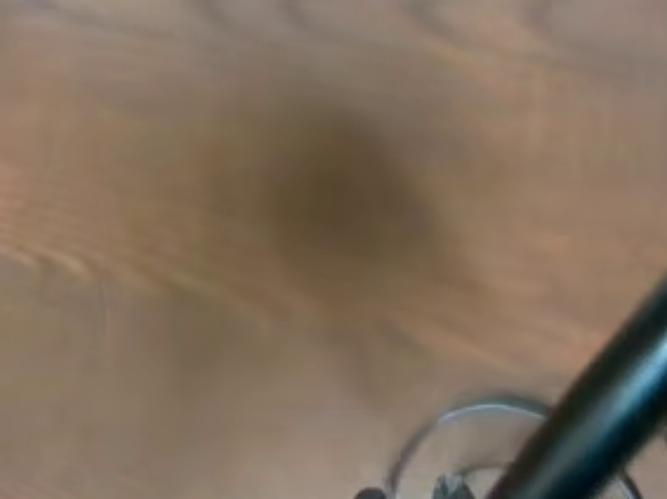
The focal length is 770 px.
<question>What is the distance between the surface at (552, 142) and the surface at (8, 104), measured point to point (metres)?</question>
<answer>About 0.499 m, straight-line.</answer>
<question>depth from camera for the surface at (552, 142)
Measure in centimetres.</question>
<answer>Close to 49.3 cm.</answer>
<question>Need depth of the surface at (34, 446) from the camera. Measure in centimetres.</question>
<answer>Looks like 58.5 cm.</answer>
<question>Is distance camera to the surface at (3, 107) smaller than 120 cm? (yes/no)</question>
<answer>Yes</answer>
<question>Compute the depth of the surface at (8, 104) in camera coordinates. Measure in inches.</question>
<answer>I'd say 28.5 in.</answer>
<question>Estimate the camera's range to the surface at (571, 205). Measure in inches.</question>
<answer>It's 18.7 in away.</answer>
